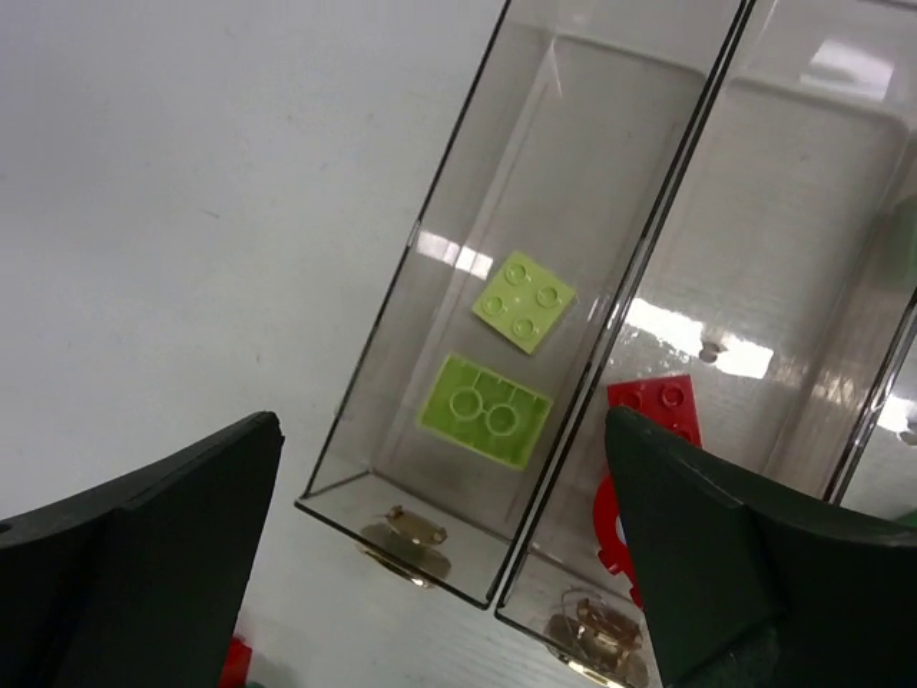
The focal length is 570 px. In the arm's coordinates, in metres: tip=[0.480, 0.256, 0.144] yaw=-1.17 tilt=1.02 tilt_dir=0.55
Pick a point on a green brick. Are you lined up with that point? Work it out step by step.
Green brick: pixel (479, 409)
Where the gripper would land, going straight down: (500, 419)
Gap right in the picture: about -0.009 m
Gap up in the picture: about 0.005 m
Picture right, in the arm's axes = (cos(yaw), sin(yaw)) = (cos(-1.17), sin(-1.17)) = (0.390, -0.921)
Picture up, in the arm's axes = (-sin(yaw), cos(yaw)) = (0.921, 0.390)
Move = gap right * picture right + gap up * picture up = -0.009 * (0.390, -0.921) + 0.005 * (0.921, 0.390) = (0.001, 0.010) m
Goal = tip + move = (0.480, 0.256) + (0.001, 0.010) = (0.481, 0.266) m
Length of the move = sqrt(0.001^2 + 0.010^2) = 0.010 m
Lined up (within 0.02 m)? 0.010 < 0.02, so yes
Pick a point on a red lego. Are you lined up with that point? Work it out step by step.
Red lego: pixel (664, 400)
Where the gripper would land, going straight down: (500, 419)
Gap right in the picture: about 0.064 m
Gap up in the picture: about 0.007 m
Picture right, in the arm's axes = (cos(yaw), sin(yaw)) = (cos(-1.17), sin(-1.17)) = (0.390, -0.921)
Picture up, in the arm's axes = (-sin(yaw), cos(yaw)) = (0.921, 0.390)
Move = gap right * picture right + gap up * picture up = 0.064 * (0.390, -0.921) + 0.007 * (0.921, 0.390) = (0.031, -0.056) m
Goal = tip + move = (0.480, 0.256) + (0.031, -0.056) = (0.511, 0.200) m
Length of the move = sqrt(0.031^2 + (-0.056)^2) = 0.064 m
Lined up (within 0.02 m)? 0.064 >= 0.02, so no
